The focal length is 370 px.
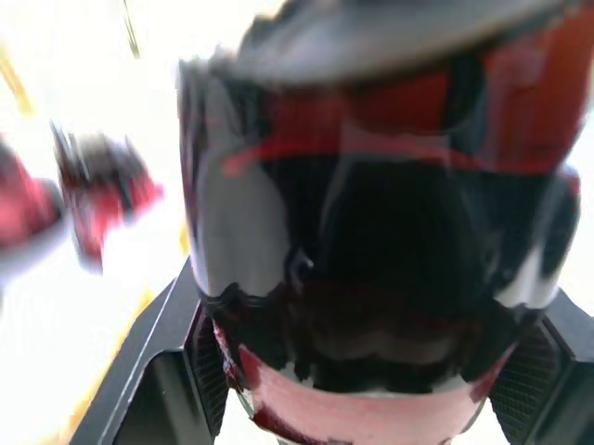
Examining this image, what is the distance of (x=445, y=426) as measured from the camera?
0.064 meters

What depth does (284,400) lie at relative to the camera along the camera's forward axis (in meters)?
0.061

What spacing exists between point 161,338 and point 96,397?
12mm

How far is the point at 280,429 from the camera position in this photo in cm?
6.5

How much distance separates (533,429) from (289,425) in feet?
0.137

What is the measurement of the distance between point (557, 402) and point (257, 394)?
0.050 m

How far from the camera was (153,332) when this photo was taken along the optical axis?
0.061 meters

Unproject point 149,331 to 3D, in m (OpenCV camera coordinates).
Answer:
(-0.024, 0.018, 0.061)

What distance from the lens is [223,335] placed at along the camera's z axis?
6.4 centimetres

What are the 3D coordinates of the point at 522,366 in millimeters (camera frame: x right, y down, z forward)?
(41, 26, 64)

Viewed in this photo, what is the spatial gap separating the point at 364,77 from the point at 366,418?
0.052m

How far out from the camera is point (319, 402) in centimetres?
5.8

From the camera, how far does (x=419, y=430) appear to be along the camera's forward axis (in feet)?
0.202

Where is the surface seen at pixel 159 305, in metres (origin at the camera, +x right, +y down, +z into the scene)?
(-0.024, 0.015, 0.065)

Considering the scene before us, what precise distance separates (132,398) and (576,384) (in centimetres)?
6.8

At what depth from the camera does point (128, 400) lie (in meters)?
0.053

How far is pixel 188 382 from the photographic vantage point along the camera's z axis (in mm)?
60
